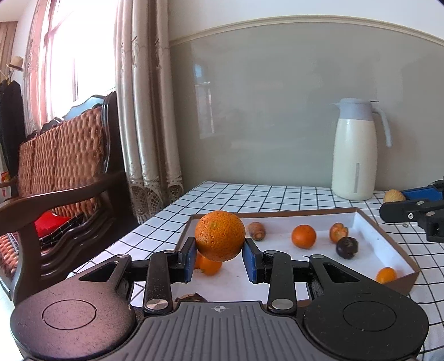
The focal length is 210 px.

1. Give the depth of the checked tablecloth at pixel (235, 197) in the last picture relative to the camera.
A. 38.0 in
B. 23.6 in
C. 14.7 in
B. 23.6 in
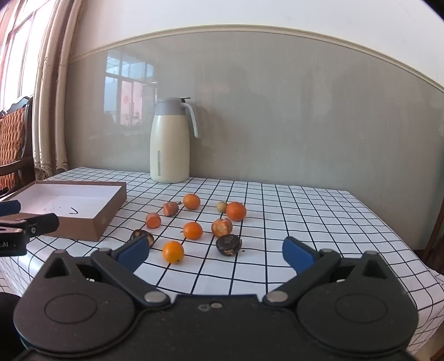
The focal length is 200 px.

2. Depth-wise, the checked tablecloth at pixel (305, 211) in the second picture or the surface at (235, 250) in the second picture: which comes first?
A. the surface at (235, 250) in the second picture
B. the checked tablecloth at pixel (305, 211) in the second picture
A. the surface at (235, 250) in the second picture
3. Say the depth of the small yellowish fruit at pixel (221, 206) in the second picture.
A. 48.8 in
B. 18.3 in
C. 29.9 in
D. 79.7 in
B. 18.3 in
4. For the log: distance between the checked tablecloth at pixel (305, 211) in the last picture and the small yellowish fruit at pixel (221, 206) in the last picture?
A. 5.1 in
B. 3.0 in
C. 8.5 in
C. 8.5 in
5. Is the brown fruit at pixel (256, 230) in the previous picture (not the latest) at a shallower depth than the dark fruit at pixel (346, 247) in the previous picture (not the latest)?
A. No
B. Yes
A. No
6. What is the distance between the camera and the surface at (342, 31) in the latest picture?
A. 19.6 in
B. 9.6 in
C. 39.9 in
A. 19.6 in
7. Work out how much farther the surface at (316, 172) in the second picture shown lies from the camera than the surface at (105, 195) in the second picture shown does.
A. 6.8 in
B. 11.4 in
A. 6.8 in
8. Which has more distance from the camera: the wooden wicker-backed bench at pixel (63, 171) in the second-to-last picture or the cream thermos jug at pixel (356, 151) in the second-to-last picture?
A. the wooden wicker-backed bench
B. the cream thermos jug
A. the wooden wicker-backed bench
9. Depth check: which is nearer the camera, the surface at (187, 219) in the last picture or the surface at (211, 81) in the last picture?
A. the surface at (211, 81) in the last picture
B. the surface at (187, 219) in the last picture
B. the surface at (187, 219) in the last picture
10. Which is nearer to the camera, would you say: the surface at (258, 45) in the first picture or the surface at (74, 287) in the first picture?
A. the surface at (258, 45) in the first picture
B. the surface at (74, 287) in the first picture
B. the surface at (74, 287) in the first picture
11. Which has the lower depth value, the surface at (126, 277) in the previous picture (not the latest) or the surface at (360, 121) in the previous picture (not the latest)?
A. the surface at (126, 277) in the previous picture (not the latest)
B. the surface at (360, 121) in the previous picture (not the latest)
A. the surface at (126, 277) in the previous picture (not the latest)
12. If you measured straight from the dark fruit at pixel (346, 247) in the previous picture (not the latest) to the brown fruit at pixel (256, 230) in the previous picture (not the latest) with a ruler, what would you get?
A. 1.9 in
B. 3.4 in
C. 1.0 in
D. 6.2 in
D. 6.2 in
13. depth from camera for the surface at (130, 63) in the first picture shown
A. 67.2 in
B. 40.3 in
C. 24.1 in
C. 24.1 in
